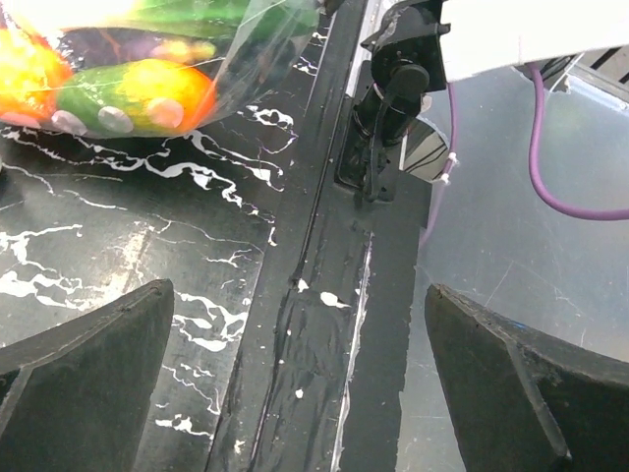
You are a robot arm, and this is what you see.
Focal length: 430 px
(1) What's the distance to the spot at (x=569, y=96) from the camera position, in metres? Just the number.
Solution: 0.690
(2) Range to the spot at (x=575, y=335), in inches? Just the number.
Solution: 19.0
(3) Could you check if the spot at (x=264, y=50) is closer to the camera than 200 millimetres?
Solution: No
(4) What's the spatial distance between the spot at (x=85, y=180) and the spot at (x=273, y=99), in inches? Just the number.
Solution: 8.6
